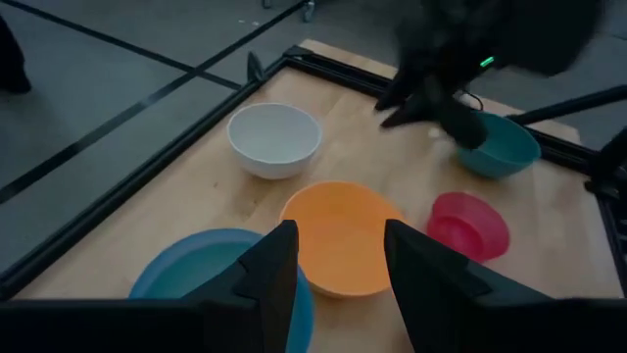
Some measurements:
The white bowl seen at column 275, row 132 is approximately 145 mm in width.
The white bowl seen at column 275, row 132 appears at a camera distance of 570 mm.
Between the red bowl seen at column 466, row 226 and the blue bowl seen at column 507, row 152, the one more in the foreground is the red bowl.
